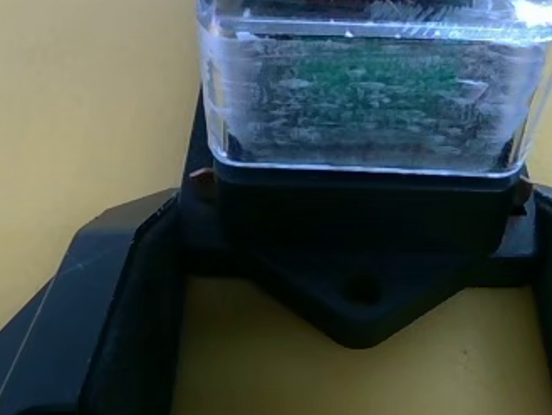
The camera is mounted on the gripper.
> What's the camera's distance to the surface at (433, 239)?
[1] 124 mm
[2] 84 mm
[2] 84 mm
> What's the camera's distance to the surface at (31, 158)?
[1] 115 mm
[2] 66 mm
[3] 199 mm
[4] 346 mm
[1] 115 mm
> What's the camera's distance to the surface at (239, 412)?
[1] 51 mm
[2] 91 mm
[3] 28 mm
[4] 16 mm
[2] 91 mm
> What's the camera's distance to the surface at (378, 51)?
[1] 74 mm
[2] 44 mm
[1] 74 mm
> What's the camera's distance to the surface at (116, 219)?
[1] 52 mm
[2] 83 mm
[2] 83 mm
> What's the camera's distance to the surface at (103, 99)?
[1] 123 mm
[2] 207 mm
[1] 123 mm
